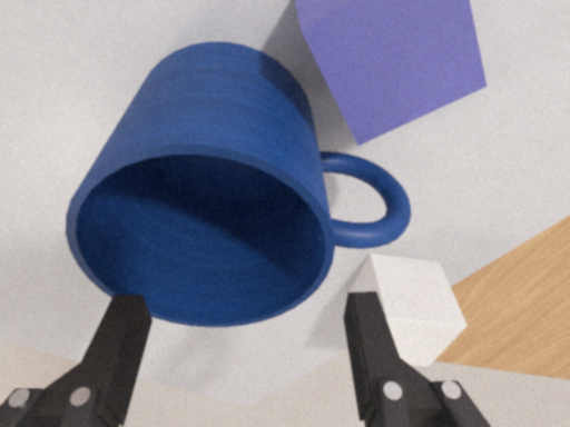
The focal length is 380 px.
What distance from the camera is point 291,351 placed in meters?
0.331

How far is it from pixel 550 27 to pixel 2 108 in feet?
0.797

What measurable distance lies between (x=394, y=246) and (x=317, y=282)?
122 mm

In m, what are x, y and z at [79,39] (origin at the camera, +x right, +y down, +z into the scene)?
(-0.084, -0.072, 0.157)

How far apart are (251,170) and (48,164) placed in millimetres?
104

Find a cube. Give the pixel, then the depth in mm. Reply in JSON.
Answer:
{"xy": [413, 305], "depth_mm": 222}

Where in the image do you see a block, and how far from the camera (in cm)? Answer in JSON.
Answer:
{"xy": [392, 58], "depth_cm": 12.0}

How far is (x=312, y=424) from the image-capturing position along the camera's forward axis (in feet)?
8.510

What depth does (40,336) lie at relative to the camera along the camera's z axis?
0.304 metres

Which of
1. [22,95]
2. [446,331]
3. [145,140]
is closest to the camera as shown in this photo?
[145,140]

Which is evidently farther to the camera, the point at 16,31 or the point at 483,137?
the point at 483,137

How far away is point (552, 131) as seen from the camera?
0.629ft

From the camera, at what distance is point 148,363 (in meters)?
0.337

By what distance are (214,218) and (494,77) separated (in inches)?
5.86

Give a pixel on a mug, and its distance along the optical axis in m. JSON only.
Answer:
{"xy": [217, 208], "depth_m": 0.205}

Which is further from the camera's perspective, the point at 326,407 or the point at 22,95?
the point at 326,407

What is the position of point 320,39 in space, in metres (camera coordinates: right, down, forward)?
(0.011, -0.053, 0.115)

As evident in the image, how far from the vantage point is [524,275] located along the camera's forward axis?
273 mm

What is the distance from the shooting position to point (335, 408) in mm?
2430

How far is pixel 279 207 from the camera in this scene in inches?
7.57
